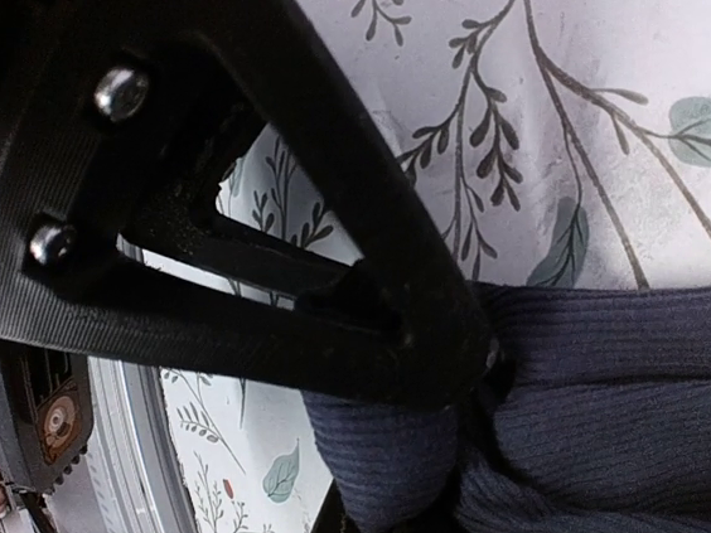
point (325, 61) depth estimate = 43 mm
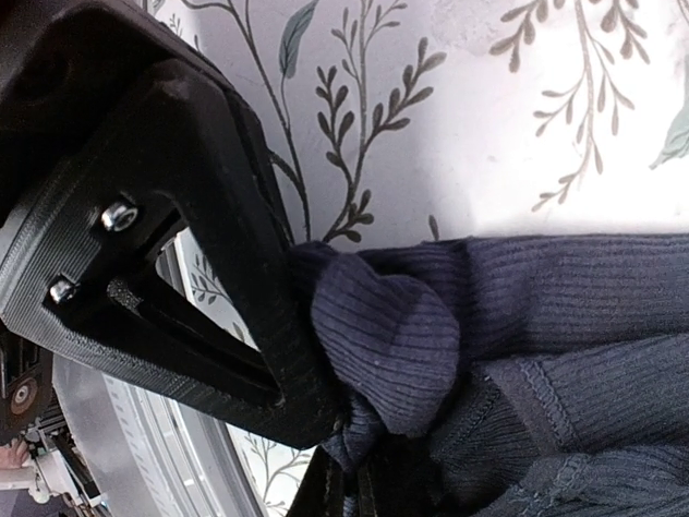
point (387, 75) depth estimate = 84 mm
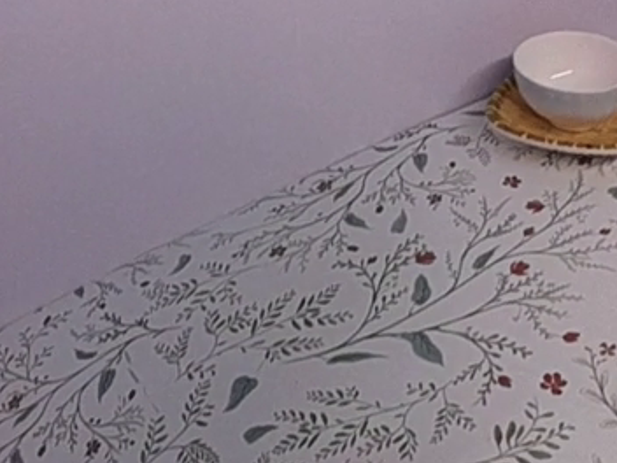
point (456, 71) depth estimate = 599 mm
